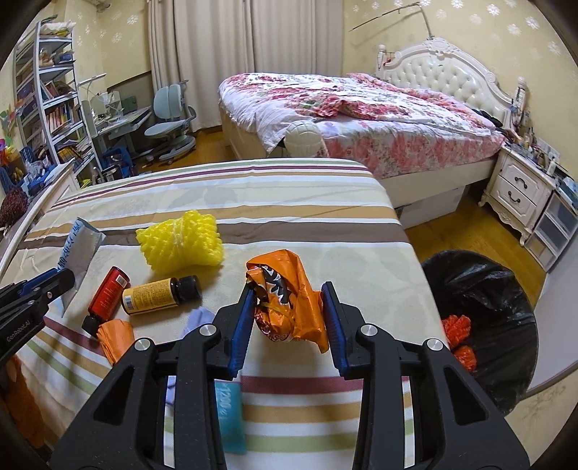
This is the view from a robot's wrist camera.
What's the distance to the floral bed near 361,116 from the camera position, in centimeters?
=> I'd estimate 61.0 cm.
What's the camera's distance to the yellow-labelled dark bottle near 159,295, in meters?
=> Estimated at 0.146 m.
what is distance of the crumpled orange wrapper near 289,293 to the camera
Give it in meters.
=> It's roughly 0.111 m from the lens.
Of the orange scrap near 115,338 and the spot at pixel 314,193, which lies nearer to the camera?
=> The orange scrap near 115,338.
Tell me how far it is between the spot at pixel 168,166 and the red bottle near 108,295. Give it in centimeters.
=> approx 210.7 cm
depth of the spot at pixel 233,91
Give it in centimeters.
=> That's 119.7 cm.
